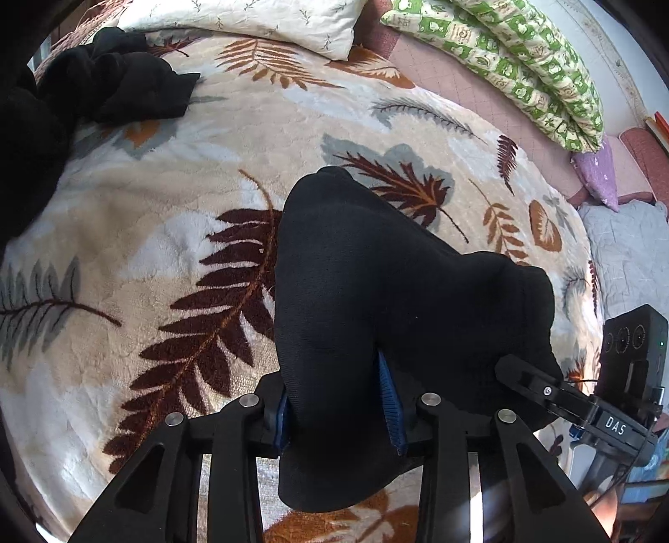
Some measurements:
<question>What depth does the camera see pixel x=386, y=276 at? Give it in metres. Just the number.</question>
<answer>0.109</answer>
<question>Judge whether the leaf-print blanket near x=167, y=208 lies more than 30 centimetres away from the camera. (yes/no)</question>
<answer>No</answer>
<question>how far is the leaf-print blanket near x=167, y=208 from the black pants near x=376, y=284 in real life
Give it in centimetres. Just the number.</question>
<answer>13.2</answer>
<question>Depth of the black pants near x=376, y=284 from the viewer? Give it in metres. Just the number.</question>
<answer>0.106</answer>
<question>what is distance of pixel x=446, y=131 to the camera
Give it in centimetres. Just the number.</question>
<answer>30.3</answer>
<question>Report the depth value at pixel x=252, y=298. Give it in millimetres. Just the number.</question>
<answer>135</answer>
